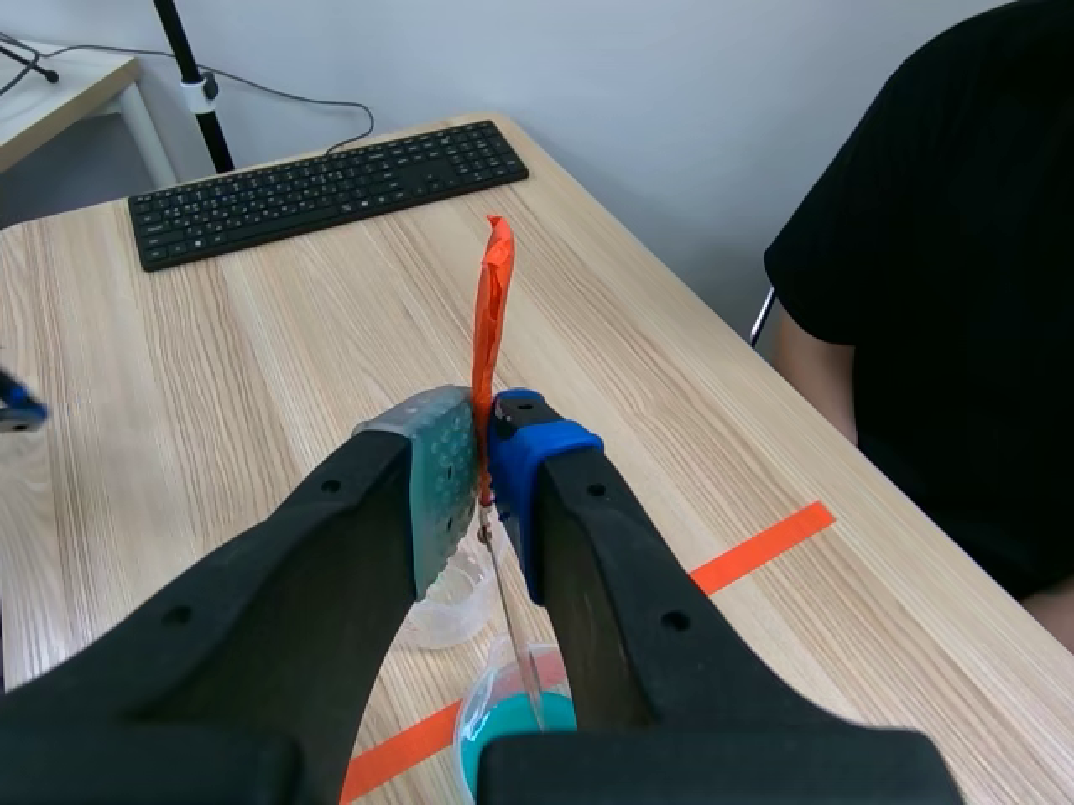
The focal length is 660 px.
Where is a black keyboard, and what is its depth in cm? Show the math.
Position in the image: (225, 213)
Edges: (134, 236), (509, 146)
Size in the image = sqrt((509 - 134)**2 + (236 - 146)**2) = 386 px
Physical size ~ 42.0 cm
Depth = focal length * physical size / size in the image = 660 * 42.0 / 386 = 71.8 cm
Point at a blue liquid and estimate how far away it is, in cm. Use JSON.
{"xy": [512, 716], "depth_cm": 36.5}
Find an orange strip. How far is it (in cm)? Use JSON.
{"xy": [420, 742], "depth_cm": 38.7}
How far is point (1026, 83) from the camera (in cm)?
43.5
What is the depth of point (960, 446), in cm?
56.3
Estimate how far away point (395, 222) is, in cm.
71.1
